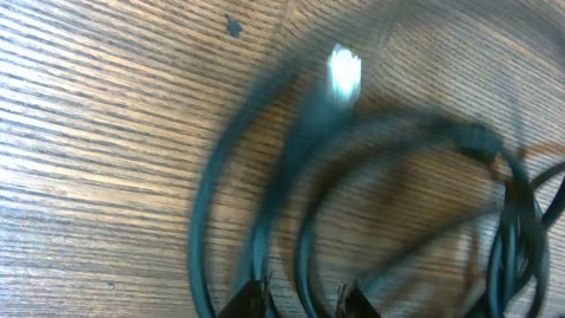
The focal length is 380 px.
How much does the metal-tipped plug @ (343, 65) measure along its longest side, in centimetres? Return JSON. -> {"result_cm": 1.9}
